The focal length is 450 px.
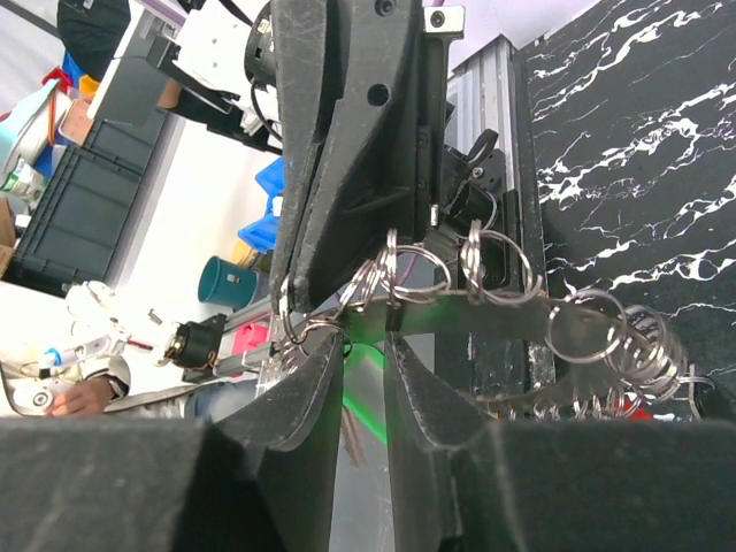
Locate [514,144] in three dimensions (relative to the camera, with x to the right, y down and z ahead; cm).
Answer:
(18.8, -17.6, 57.9)

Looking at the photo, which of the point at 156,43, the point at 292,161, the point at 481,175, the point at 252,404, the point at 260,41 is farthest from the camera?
the point at 481,175

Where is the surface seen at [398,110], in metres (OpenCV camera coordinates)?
(0.011, -0.065, 0.173)

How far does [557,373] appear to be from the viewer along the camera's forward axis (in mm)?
423

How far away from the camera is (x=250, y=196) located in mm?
2645

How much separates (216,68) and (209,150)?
92.90 inches

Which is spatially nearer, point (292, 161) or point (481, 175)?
point (292, 161)

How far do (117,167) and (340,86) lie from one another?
2420mm

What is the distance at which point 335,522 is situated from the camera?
58.6 centimetres

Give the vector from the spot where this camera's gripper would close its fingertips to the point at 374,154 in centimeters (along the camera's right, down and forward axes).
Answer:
(0.4, -6.6, 1.8)

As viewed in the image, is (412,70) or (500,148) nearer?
(412,70)

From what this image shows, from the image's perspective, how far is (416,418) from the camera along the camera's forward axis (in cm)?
7.7

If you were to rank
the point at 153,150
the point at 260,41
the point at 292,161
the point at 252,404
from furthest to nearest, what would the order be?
1. the point at 153,150
2. the point at 260,41
3. the point at 292,161
4. the point at 252,404

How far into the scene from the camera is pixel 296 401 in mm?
86

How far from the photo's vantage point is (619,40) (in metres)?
0.509

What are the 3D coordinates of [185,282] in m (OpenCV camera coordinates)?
(-0.947, 0.009, 2.329)

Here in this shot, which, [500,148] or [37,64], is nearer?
[500,148]

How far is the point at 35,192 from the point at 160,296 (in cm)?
68.4

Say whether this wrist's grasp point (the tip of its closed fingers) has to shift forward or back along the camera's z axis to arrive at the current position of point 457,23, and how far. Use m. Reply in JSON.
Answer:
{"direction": "forward", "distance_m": 0.023}

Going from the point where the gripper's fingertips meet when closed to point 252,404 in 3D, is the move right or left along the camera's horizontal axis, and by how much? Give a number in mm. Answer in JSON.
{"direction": "left", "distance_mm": 20}

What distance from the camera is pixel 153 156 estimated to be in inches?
91.88

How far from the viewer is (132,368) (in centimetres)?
106.4

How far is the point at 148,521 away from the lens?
30mm

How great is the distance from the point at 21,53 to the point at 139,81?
177.9cm

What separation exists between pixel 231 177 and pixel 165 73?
2.309m

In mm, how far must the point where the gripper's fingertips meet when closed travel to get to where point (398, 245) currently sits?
58

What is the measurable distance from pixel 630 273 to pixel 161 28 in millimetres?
887
